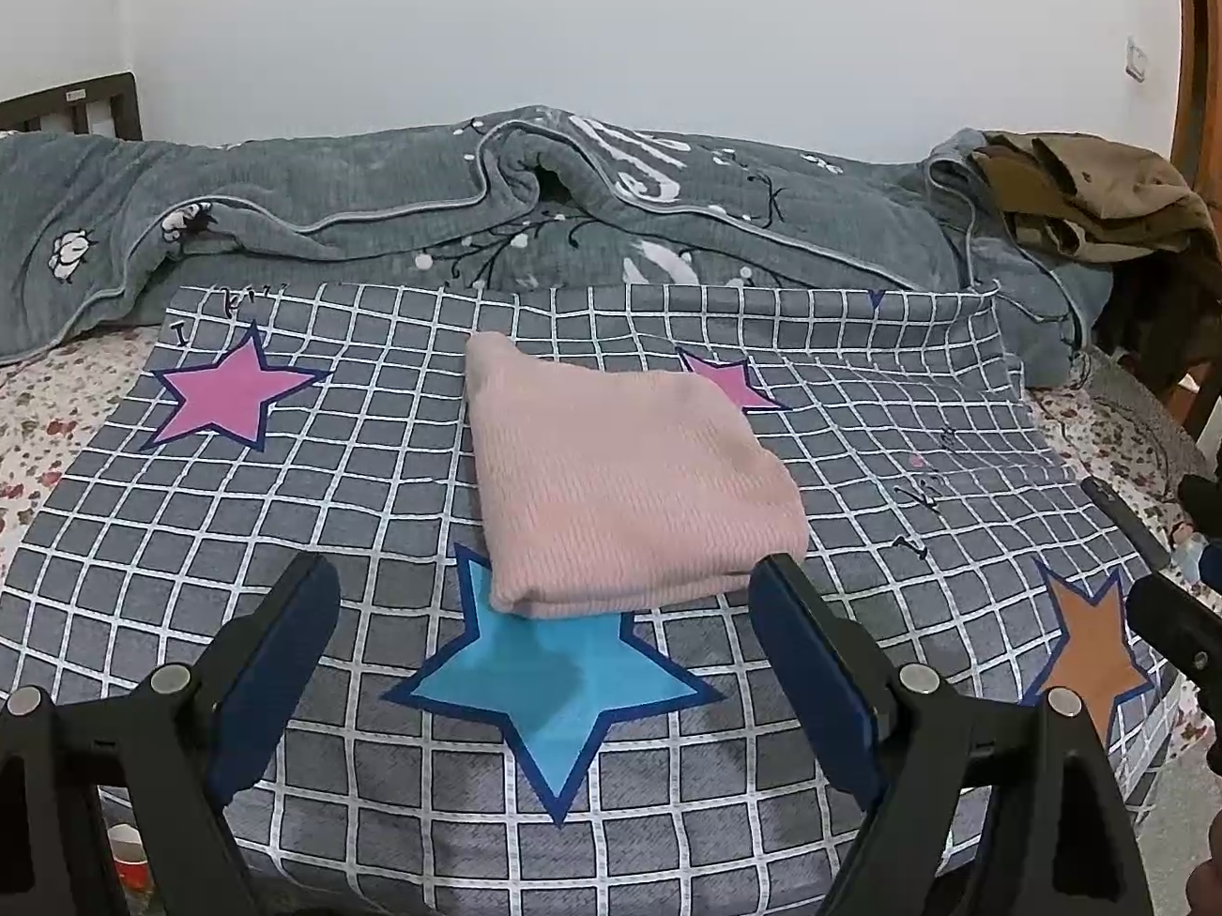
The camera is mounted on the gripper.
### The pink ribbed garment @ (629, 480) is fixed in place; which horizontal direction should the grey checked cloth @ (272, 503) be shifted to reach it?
right

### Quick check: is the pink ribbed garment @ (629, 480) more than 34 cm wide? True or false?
false

